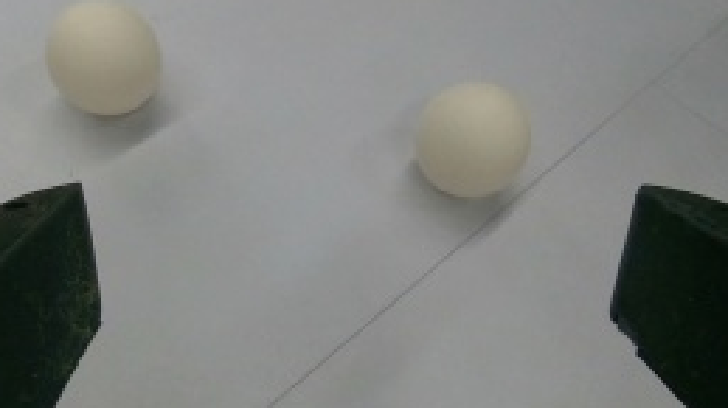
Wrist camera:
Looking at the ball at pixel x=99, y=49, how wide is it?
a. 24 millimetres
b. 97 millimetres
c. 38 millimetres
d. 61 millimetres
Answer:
c.
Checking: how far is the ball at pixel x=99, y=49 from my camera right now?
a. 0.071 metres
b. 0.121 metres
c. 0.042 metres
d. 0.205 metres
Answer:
d.
